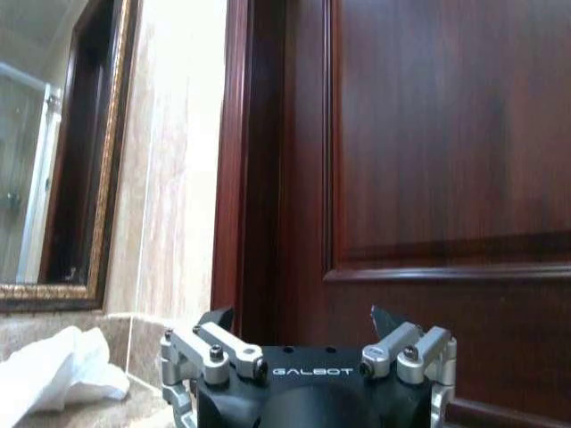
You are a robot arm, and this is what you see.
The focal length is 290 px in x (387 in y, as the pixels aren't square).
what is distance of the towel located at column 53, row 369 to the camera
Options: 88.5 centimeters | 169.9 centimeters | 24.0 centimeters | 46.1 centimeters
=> 46.1 centimeters
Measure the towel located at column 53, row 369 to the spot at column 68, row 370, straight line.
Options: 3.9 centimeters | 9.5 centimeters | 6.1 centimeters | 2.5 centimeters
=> 3.9 centimeters
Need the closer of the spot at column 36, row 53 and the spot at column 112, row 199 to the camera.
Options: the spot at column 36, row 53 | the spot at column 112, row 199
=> the spot at column 112, row 199
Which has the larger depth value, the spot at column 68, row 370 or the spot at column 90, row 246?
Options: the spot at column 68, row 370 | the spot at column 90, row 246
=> the spot at column 90, row 246
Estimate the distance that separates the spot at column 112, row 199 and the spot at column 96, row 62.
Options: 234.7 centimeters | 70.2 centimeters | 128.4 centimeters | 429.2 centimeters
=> 128.4 centimeters
